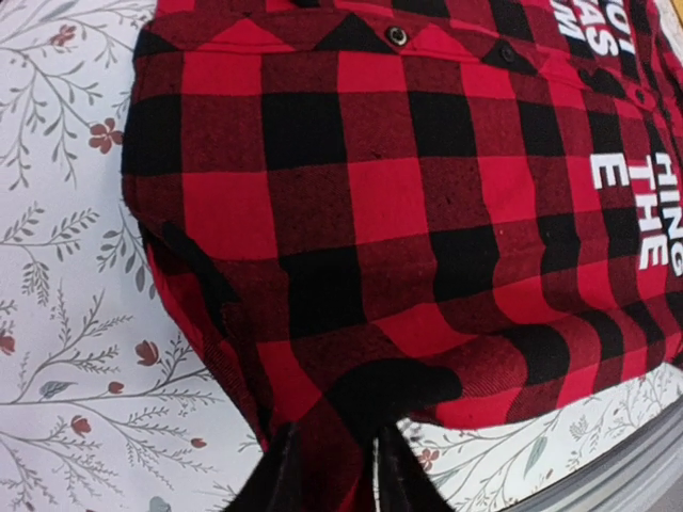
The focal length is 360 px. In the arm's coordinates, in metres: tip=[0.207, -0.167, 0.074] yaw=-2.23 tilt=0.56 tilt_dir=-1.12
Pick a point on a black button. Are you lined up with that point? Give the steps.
Black button: at (397, 34)
Where the gripper would land: (339, 435)
Gap right in the image ≈ 0.052 m
Gap up in the image ≈ 0.177 m
Image right, in the arm's axes = (cos(yaw), sin(yaw)) = (cos(-2.23), sin(-2.23)) = (-0.612, -0.790)
Image up, in the arm's axes = (-sin(yaw), cos(yaw)) = (0.790, -0.612)
Move = gap right * image right + gap up * image up = 0.052 * (-0.612, -0.790) + 0.177 * (0.790, -0.612) = (0.108, -0.149) m
Target = tip + move = (0.207, -0.167) + (0.108, -0.149) = (0.315, -0.316) m
Length of the move = sqrt(0.108^2 + (-0.149)^2) = 0.184 m
Lined up (within 0.02 m)? 0.184 >= 0.02, so no
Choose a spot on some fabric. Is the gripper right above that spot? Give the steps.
Fabric: at (407, 207)
Where the gripper would land: (339, 435)
Gap right in the image ≈ 0.053 m
Gap up in the image ≈ 0.077 m
Image right, in the arm's axes = (cos(yaw), sin(yaw)) = (cos(-2.23), sin(-2.23)) = (-0.612, -0.790)
Image up, in the arm's axes = (-sin(yaw), cos(yaw)) = (0.790, -0.612)
Move = gap right * image right + gap up * image up = 0.053 * (-0.612, -0.790) + 0.077 * (0.790, -0.612) = (0.028, -0.089) m
Target = tip + move = (0.207, -0.167) + (0.028, -0.089) = (0.235, -0.256) m
Length of the move = sqrt(0.028^2 + (-0.089)^2) = 0.093 m
Lined up (within 0.02 m)? 0.093 >= 0.02, so no
